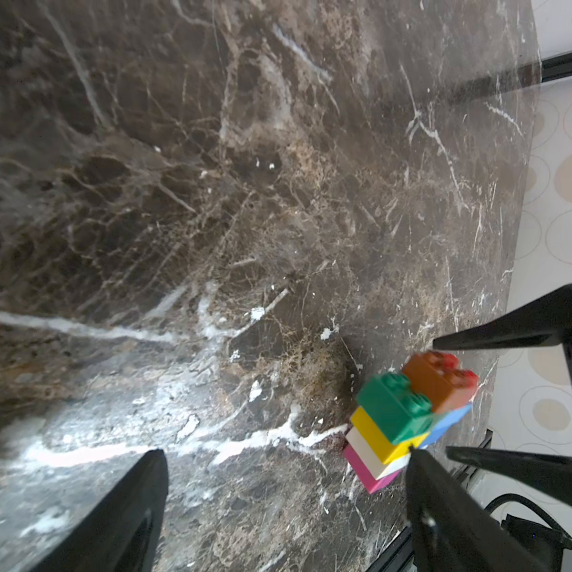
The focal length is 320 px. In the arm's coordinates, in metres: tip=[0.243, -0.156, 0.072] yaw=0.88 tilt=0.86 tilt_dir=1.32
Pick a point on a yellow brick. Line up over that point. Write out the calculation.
Yellow brick: pixel (390, 451)
Where the gripper would land: (180, 395)
Offset right in the image: about 0.104 m
Offset up in the image: about -0.054 m
Image right, in the arm's axes = (cos(yaw), sin(yaw)) = (cos(0.88), sin(0.88)) = (0.637, 0.771)
Image up, in the arm's axes = (-sin(yaw), cos(yaw)) = (-0.771, 0.637)
Move = offset right * image right + offset up * image up = 0.104 * (0.637, 0.771) + (-0.054) * (-0.771, 0.637) = (0.108, 0.046) m
New position = tip + move = (0.243, -0.156) + (0.108, 0.046) = (0.351, -0.110) m
Length of the move = sqrt(0.108^2 + 0.046^2) = 0.117 m
Lined up to begin with (within 0.02 m)? 0.117 >= 0.02, so no
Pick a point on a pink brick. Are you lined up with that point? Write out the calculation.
Pink brick: pixel (371, 483)
Where the gripper would land: (180, 395)
Offset right in the image: about 0.111 m
Offset up in the image: about -0.085 m
Image right, in the arm's axes = (cos(yaw), sin(yaw)) = (cos(0.88), sin(0.88)) = (0.637, 0.771)
Image up, in the arm's axes = (-sin(yaw), cos(yaw)) = (-0.771, 0.637)
Move = offset right * image right + offset up * image up = 0.111 * (0.637, 0.771) + (-0.085) * (-0.771, 0.637) = (0.136, 0.031) m
New position = tip + move = (0.243, -0.156) + (0.136, 0.031) = (0.379, -0.125) m
Length of the move = sqrt(0.136^2 + 0.031^2) = 0.139 m
Lined up (within 0.02 m)? 0.139 >= 0.02, so no
